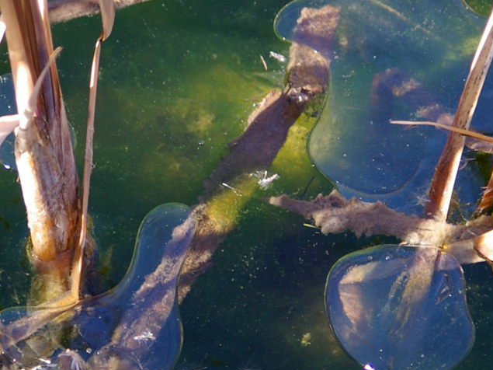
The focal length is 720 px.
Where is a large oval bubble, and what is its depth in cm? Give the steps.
Location: (400, 310)
Edges: (330, 271), (468, 350)
Size in the image = √((468 - 330)² + (350 - 271)²) = 159 px
True size ≈ 9.6 cm
Distance = focal length × true size / size in the image = 720 × 9.6 / 159 = 43.5 cm
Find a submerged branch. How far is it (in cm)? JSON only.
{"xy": [434, 230], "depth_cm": 43.9}
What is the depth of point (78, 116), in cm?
47.3
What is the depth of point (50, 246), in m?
0.40
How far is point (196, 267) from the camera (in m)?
0.44
